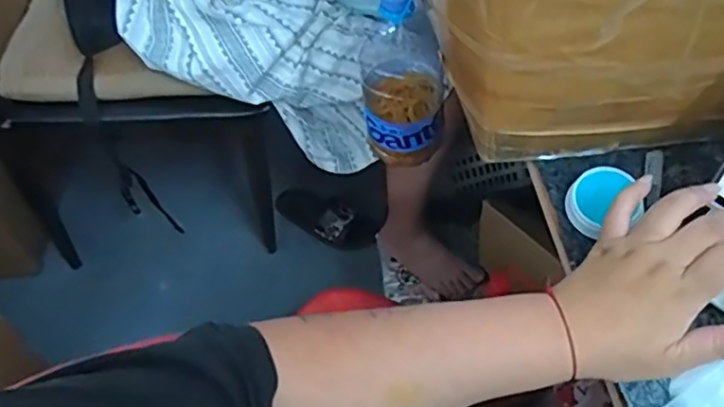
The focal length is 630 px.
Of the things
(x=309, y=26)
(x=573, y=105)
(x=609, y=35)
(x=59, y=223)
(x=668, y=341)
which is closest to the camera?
(x=668, y=341)

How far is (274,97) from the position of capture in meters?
0.972

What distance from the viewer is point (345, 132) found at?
1.044m

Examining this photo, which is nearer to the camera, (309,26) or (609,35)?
(609,35)

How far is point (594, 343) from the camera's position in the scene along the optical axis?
402mm

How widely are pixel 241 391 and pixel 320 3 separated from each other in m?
0.702

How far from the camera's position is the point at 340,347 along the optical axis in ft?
1.350

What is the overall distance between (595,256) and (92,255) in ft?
3.679

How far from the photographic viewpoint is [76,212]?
50.01 inches

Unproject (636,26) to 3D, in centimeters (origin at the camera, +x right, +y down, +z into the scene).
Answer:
(20.0, -12.9, 43.2)

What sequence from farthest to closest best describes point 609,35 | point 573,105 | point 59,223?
point 59,223 > point 573,105 > point 609,35

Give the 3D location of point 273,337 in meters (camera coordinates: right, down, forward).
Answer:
(-0.053, 0.083, 0.411)

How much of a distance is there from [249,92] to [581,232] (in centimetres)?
60.7

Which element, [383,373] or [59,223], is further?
[59,223]

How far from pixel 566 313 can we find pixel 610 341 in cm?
3.3

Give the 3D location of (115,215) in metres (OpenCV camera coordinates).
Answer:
(-0.464, 0.019, 1.291)

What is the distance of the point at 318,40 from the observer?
0.940 meters

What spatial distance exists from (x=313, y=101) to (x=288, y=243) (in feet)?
1.472

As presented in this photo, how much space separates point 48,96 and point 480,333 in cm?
84.6

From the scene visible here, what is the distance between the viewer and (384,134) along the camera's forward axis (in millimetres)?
748

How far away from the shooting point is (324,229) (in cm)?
129.2

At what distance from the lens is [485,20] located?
0.473 meters

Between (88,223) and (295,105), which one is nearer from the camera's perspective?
(295,105)
